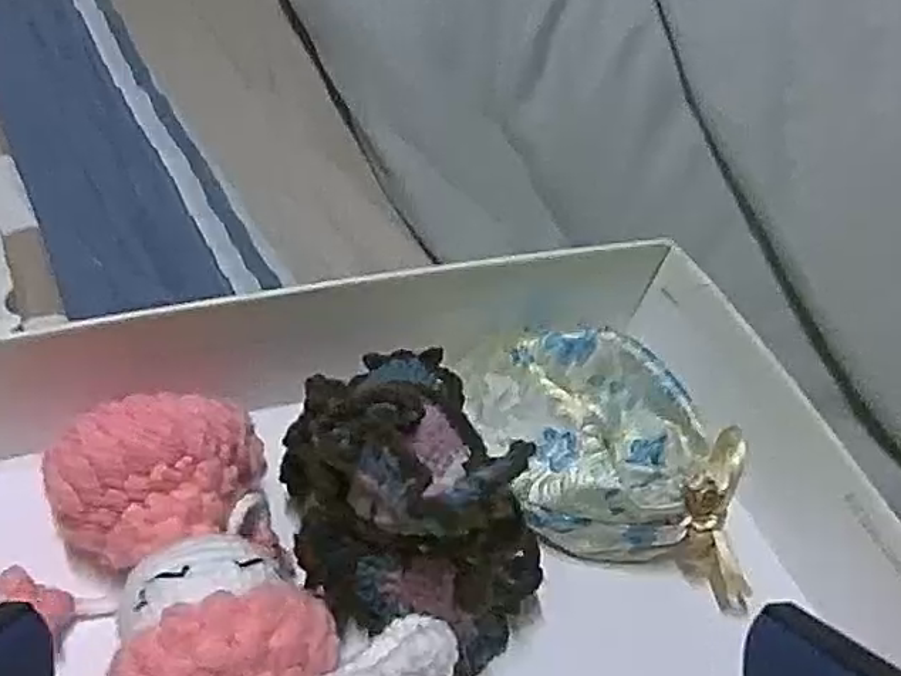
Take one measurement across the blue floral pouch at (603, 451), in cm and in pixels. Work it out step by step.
Actual size ≈ 11.6 cm
Endpoints: (490, 348), (748, 583)
Size in pixels = √((748 − 490)² + (583 − 348)²) = 349 px
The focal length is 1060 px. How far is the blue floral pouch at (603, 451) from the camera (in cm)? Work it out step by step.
Distance from the camera = focal length × actual size ÷ size in pixels = 1060 × 11.6 ÷ 349 = 35.2 cm
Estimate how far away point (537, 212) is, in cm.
43.7
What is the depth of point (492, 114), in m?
0.445
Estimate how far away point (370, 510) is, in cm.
26.8
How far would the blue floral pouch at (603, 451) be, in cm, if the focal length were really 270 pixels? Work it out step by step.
Distance from the camera = focal length × actual size ÷ size in pixels = 270 × 11.6 ÷ 349 = 9.0 cm
